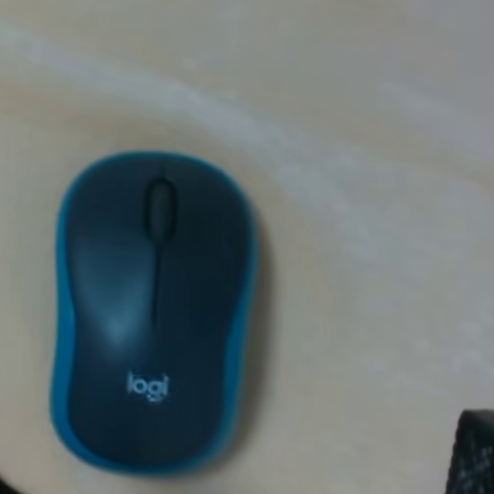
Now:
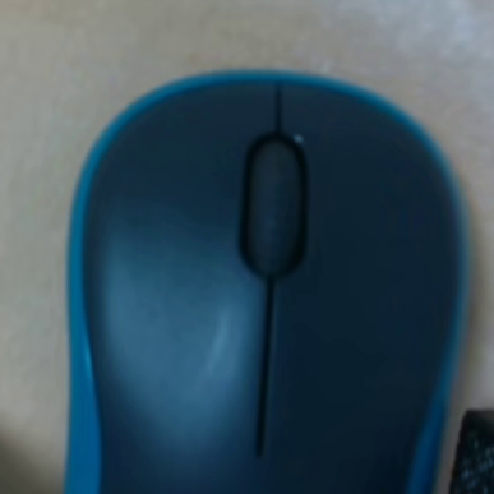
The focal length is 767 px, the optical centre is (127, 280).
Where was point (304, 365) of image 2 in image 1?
[174, 286]
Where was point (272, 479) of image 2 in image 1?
[160, 341]
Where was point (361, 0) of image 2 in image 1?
[201, 118]
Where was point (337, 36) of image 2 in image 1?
[190, 136]
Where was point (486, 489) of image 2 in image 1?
on the gripper
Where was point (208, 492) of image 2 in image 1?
[129, 349]
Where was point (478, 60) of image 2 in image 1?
[261, 149]
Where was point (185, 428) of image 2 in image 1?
[117, 318]
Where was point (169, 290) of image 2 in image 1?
[108, 253]
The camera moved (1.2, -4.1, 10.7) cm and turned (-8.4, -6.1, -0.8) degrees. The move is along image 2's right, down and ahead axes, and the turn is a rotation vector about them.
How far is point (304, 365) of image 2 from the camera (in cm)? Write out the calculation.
Same point in image 1: (174, 286)
Lens distortion: small
Without the rotation = (174, 286) rotated by (8.4, 6.1, 0.8) degrees = (259, 173)
Disparity in y = 173 - 365 = -192 px
Pixels from centre = 173 - 280 = -107 px
Depth = (focal length × move down - pixels from centre × move ahead) / disparity = (767 × (-4.1) - (-107) × 10.7) / (-192) = (-3144.7 - (-1144.9)) / (-192) = -1999.8 / (-192) = 10.4 cm
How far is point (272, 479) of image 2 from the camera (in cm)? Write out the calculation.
Same point in image 1: (160, 341)
Lens distortion: small
Without the rotation = (160, 341) rotated by (8.4, 6.1, 0.8) degrees = (242, 229)
Disparity in y = 229 - 479 = -250 px
Pixels from centre = 229 - 280 = -51 px
Depth = (focal length × move down - pixels from centre × move ahead) / disparity = (767 × (-4.1) - (-51) × 10.7) / (-250) = (-3144.7 - (-545.7)) / (-250) = -2599 / (-250) = 10.4 cm
